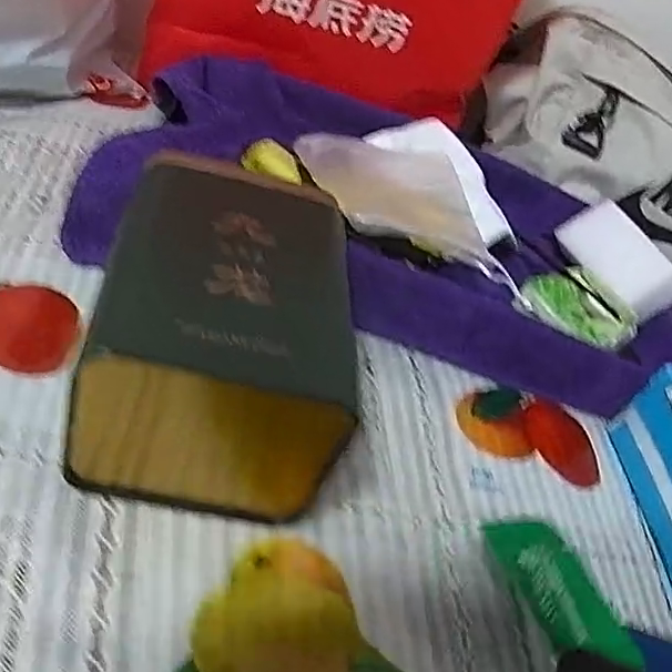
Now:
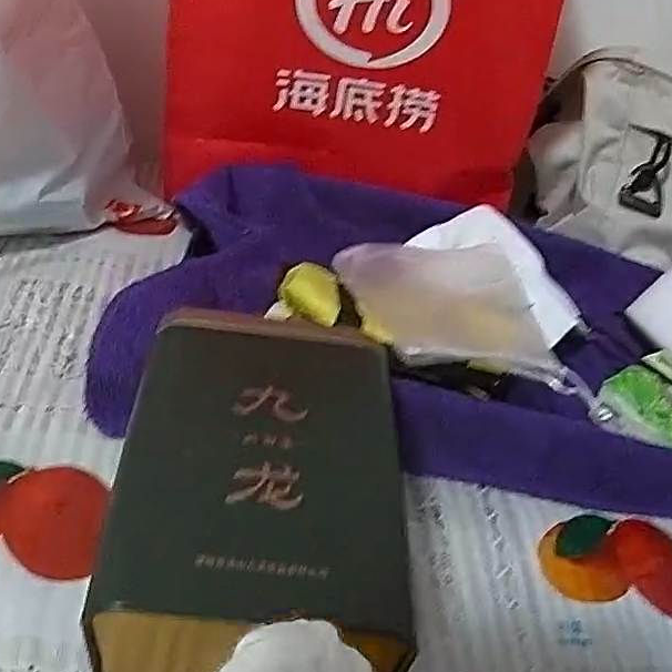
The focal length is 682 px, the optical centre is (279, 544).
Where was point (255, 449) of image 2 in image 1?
[231, 257]
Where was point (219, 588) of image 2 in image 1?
[195, 349]
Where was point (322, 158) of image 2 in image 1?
[293, 60]
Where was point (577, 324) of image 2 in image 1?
[508, 235]
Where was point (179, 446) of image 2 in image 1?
[165, 247]
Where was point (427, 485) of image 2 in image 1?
[362, 338]
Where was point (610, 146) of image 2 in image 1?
[561, 91]
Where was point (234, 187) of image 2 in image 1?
[208, 75]
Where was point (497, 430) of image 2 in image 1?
[429, 298]
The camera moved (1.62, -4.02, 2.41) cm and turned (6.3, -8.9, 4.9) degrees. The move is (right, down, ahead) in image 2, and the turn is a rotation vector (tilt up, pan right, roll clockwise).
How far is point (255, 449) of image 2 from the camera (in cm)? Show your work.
Match in image 1: (231, 257)
Lens distortion: too large to triangulate
Estimated depth ~ 18.0 cm
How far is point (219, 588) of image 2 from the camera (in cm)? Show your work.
Match in image 1: (195, 349)
Lens distortion: small
With the camera's turn undone = (195, 349) rotated by (-6.3, 8.9, -4.9) degrees = (289, 432)
Parallax in y = 432 - 588 = -156 px
Pixels from centre = 432 - 544 = -112 px
Depth = (focal length * move down - pixels from centre * move ahead) / parallax = (682 * (-4.02) - (-112) * 2.41) / (-156) = (-2741.64 - (-269.92)) / (-156) = -2471.72 / (-156) = 15.8 cm
